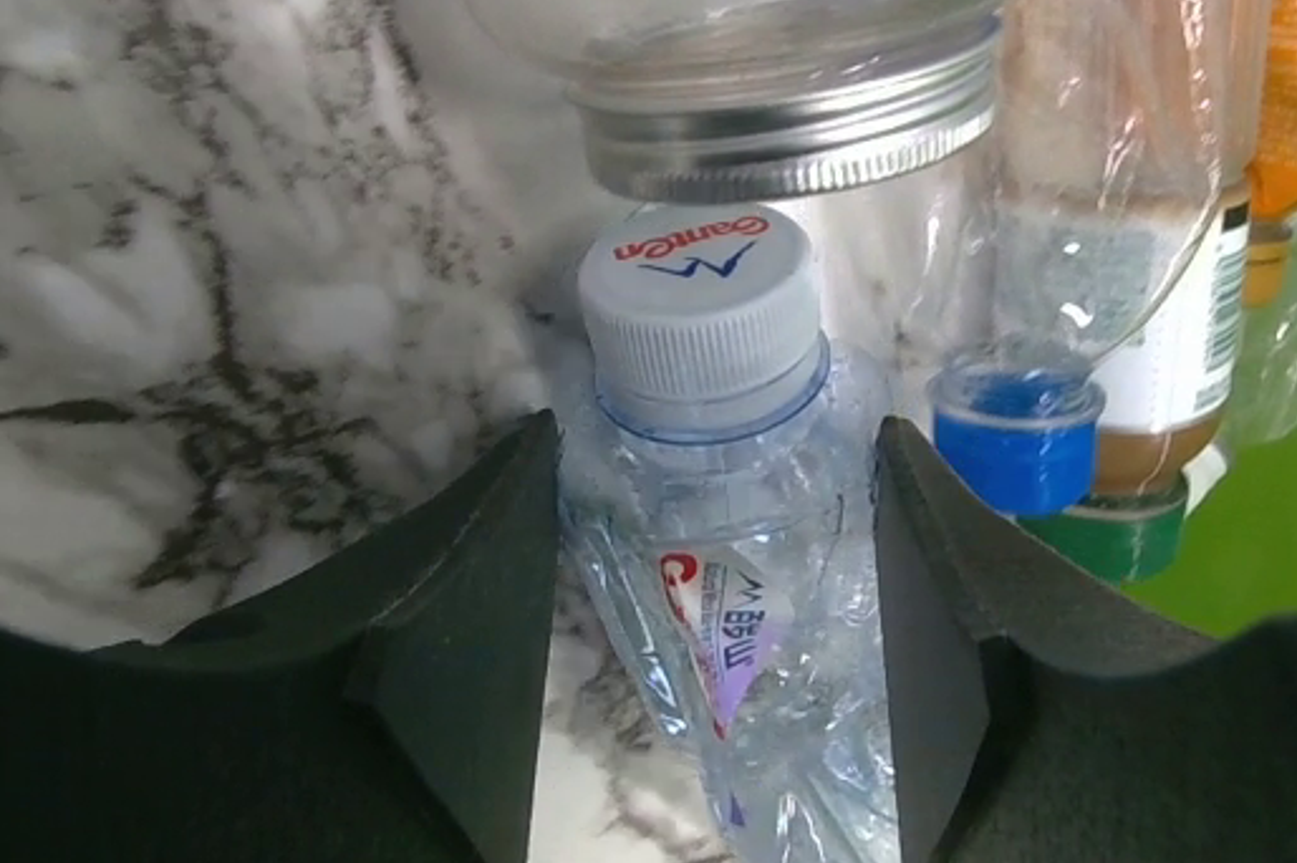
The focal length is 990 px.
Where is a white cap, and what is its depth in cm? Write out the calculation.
Pixel: (697, 296)
Endpoints: (587, 323), (819, 316)
Size in pixels = sqrt((819 - 587)^2 + (323 - 316)^2) = 232 px
Physical size: about 3.0 cm
Depth = focal length * physical size / size in pixels = 990 * 3.0 / 232 = 12.8 cm
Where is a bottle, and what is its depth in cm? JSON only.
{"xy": [720, 440], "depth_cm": 12.8}
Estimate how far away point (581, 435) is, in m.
0.14
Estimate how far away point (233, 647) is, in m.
0.07
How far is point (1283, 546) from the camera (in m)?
0.29
